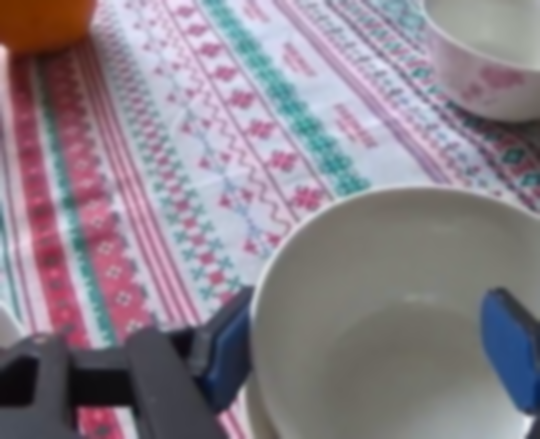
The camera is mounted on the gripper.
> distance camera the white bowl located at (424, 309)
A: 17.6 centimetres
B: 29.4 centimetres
A
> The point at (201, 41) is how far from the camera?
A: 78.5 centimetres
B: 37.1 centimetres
B
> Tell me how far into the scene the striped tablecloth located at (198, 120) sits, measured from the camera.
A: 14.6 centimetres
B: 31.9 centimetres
B
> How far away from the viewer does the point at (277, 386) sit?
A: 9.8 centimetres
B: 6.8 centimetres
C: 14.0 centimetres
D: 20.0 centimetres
C
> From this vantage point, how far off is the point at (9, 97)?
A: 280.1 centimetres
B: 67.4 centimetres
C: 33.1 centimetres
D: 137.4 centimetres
C
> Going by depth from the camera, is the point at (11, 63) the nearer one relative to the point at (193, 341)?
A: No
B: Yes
A
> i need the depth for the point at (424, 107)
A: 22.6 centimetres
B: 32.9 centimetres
B
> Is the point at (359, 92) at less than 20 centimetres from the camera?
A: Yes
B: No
B
